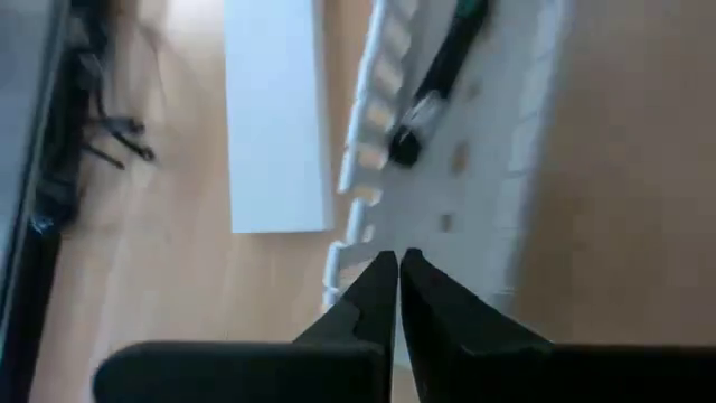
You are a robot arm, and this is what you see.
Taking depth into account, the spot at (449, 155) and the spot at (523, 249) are 1.7 inches apart.
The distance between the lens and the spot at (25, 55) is 8.4 inches.
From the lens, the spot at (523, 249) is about 5.1 inches away.
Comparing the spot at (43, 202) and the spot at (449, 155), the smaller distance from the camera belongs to the spot at (449, 155).
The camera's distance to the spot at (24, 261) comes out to 9.0 inches.
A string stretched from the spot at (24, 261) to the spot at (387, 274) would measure 10.4 inches.
